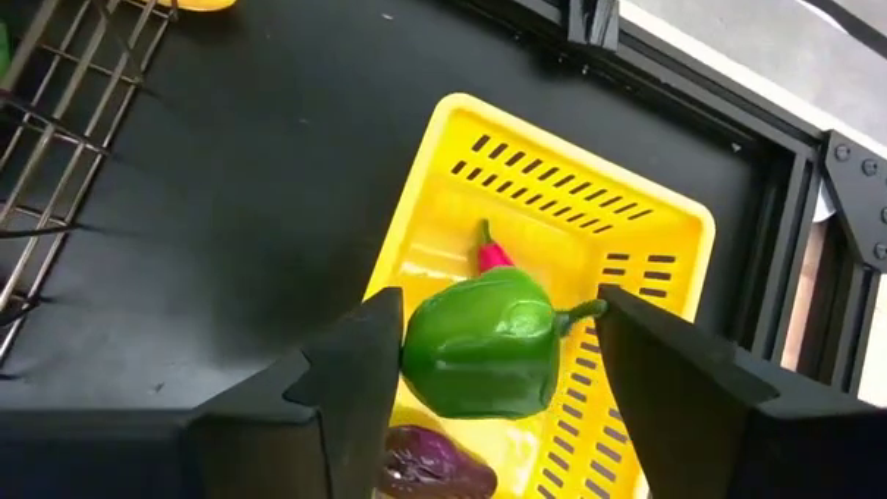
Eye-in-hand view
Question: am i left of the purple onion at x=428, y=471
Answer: no

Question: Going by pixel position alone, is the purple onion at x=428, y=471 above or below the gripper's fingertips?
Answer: below

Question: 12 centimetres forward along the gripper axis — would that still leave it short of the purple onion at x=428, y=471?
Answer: no

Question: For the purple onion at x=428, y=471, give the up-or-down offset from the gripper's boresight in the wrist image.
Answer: down by 10.0 centimetres

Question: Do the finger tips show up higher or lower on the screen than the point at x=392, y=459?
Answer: higher

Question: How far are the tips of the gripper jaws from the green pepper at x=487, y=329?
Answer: approximately 1.0 centimetres

